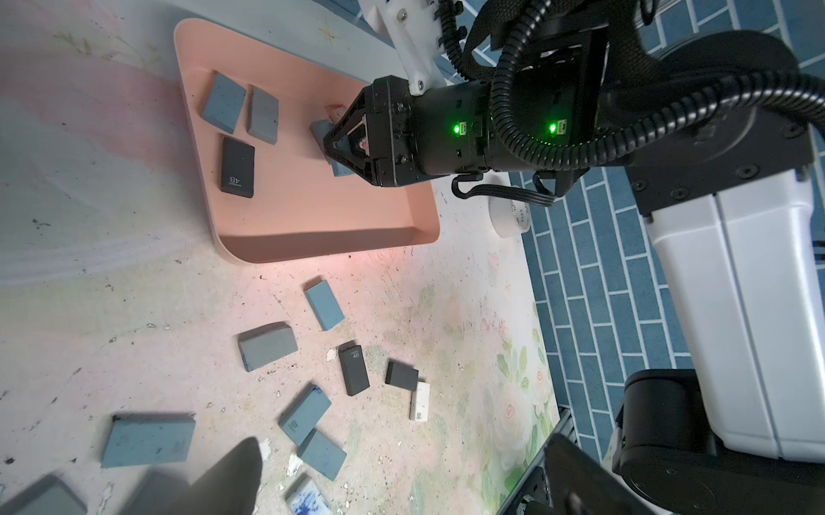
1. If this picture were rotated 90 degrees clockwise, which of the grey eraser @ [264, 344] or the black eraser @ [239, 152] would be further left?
the grey eraser
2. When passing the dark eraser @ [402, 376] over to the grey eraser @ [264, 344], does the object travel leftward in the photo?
yes
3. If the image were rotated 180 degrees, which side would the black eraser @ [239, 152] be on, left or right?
right
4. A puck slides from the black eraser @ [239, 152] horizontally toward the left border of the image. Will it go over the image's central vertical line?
no
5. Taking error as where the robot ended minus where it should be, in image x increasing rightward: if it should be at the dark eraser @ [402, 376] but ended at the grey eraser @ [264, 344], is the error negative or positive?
negative
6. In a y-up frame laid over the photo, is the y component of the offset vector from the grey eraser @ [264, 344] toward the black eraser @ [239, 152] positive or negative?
positive
